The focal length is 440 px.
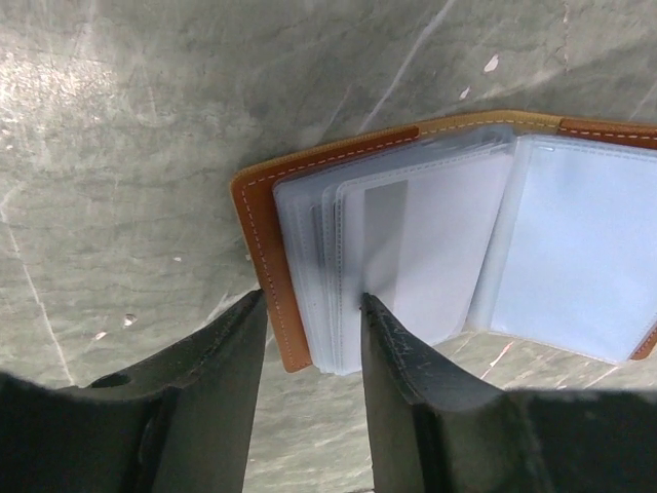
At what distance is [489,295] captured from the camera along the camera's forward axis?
0.570 ft

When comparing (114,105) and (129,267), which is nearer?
(114,105)

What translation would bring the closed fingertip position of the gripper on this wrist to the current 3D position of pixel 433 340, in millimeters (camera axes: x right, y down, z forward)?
(49, 21, 36)

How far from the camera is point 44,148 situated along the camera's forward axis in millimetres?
110

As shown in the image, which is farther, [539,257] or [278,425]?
[278,425]

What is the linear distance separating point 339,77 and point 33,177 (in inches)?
3.29

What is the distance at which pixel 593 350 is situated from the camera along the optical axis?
173 millimetres

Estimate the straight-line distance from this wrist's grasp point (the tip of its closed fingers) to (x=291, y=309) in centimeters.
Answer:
1.2

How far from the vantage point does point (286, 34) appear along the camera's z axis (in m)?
0.106

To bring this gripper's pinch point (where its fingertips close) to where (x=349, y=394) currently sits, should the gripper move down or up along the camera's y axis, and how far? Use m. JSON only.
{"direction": "down", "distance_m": 0.061}

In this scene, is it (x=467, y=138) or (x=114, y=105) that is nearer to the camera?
(x=114, y=105)

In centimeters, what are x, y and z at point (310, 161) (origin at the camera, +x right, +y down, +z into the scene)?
(-0.5, -2.3, 12.3)

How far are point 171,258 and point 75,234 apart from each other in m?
0.028

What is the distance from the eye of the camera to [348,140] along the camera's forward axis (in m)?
0.128

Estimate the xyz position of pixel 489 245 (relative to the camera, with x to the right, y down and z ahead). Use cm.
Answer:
(5.7, 0.0, 15.6)

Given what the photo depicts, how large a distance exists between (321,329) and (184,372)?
82mm

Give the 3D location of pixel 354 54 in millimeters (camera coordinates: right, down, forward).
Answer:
(7, -49, 114)

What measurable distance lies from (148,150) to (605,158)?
4.90 inches

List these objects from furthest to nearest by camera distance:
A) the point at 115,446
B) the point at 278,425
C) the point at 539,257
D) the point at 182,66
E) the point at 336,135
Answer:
the point at 278,425 → the point at 539,257 → the point at 336,135 → the point at 182,66 → the point at 115,446

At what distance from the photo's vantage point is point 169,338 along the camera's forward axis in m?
0.169

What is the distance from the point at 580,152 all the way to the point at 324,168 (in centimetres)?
7.2

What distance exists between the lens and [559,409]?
3.2 cm

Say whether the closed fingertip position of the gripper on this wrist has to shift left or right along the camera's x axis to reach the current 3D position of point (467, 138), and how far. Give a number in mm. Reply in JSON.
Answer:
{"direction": "right", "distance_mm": 46}

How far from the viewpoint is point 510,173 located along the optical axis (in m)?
0.135

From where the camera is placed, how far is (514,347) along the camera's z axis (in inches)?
9.70

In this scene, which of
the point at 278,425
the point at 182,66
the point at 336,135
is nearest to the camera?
the point at 182,66

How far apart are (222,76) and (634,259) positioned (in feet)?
0.439
